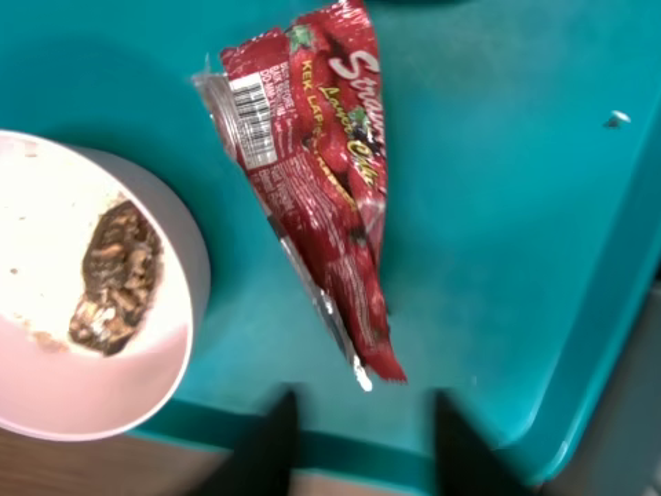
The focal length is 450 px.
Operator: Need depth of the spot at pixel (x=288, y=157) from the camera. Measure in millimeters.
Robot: 166 millimeters
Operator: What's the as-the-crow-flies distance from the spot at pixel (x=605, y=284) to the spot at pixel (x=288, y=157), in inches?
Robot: 5.5 inches
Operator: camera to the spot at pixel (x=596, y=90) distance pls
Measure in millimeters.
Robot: 163 millimeters
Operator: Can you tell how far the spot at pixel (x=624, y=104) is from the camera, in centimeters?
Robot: 16.2 centimeters
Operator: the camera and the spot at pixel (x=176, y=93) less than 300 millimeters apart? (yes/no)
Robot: Yes
